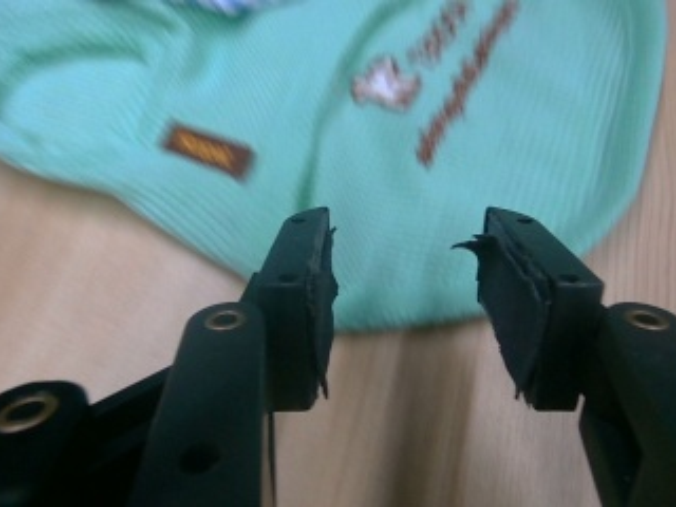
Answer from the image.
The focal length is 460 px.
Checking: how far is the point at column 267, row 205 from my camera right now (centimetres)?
13.5 centimetres
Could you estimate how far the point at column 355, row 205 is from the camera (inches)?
5.3 inches
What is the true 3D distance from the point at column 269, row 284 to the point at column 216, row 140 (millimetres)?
86 millimetres
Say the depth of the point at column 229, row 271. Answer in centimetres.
13.0 centimetres
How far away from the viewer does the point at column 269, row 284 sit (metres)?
0.076 metres
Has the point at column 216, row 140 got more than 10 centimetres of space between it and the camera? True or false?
True
